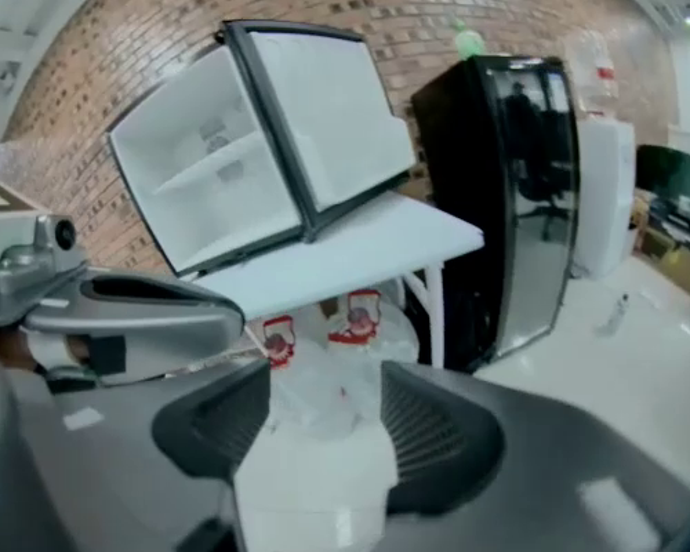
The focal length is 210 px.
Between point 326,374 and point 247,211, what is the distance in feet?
1.942

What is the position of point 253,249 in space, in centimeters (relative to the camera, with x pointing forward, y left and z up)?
(49.7, 23.4, 6.8)

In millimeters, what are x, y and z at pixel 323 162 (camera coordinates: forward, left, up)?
(375, 39, 224)

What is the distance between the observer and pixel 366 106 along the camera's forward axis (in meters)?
0.454

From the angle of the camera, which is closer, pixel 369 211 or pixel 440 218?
pixel 440 218

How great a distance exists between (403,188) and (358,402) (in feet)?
2.931

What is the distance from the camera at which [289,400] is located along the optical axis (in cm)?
58.8

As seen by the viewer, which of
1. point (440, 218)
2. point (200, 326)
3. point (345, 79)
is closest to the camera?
point (200, 326)

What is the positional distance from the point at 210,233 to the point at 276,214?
261mm

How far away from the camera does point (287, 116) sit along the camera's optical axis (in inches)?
12.73

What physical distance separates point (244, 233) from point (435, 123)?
710 millimetres

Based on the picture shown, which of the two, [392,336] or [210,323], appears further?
[392,336]

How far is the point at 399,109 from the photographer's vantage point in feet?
2.226

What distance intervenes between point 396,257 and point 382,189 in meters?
0.353

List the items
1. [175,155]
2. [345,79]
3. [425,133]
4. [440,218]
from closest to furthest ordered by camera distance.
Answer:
[440,218] → [345,79] → [175,155] → [425,133]

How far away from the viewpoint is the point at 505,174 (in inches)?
17.59

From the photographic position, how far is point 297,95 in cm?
32.7

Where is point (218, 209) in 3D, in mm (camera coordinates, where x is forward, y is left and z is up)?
(617, 431, 228)

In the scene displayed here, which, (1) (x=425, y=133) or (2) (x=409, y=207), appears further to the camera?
(1) (x=425, y=133)

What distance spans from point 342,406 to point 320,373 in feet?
0.764

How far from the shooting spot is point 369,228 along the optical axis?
40.7 cm

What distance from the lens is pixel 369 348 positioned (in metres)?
0.555

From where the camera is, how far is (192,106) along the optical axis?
383mm
